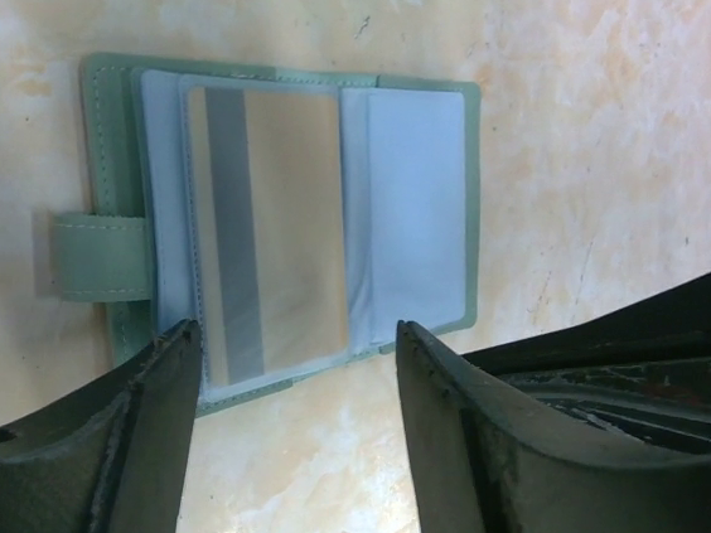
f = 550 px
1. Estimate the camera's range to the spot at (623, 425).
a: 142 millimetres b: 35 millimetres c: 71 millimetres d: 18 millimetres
a
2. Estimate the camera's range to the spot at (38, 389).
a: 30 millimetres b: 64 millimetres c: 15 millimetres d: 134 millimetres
d
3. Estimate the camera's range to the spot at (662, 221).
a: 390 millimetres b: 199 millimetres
a
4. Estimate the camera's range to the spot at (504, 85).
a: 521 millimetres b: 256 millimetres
b
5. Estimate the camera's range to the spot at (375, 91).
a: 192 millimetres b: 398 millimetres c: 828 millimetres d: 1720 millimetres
a
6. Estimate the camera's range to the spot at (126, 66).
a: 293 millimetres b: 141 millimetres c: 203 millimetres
b
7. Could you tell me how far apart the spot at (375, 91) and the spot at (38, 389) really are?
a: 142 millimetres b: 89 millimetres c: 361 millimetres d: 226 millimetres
a
